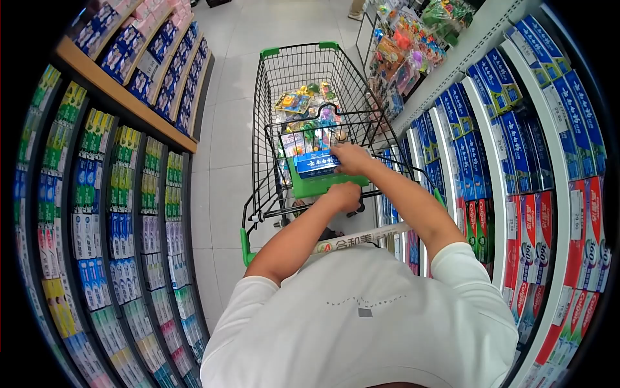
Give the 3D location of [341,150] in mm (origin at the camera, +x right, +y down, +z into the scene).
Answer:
(62, -134, 496)

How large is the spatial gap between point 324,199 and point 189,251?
4.399ft

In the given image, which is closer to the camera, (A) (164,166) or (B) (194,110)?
(A) (164,166)

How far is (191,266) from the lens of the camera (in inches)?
49.32

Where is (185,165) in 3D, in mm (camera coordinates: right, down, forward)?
(-1005, -283, 1250)

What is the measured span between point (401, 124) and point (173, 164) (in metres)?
1.474

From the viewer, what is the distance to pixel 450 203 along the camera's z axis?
600 mm

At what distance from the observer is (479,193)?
0.475 meters

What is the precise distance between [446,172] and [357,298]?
617 mm

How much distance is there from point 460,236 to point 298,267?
1.021 feet

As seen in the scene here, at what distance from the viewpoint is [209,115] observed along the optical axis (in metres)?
1.397

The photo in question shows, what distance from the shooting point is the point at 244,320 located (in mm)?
211

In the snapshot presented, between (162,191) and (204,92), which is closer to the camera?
(162,191)

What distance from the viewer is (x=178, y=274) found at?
42.48 inches

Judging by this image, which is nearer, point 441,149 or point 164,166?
point 441,149

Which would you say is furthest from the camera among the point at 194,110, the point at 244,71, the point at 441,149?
the point at 244,71

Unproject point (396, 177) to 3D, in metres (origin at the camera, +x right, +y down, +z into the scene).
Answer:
(0.160, -0.051, 0.379)

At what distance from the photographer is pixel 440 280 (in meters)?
0.235

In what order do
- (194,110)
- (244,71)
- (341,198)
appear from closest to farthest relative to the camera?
1. (341,198)
2. (194,110)
3. (244,71)

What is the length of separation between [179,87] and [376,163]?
1431mm

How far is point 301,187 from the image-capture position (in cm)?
65.0

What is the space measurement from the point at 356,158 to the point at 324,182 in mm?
224

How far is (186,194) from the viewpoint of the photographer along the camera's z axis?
1.248 meters
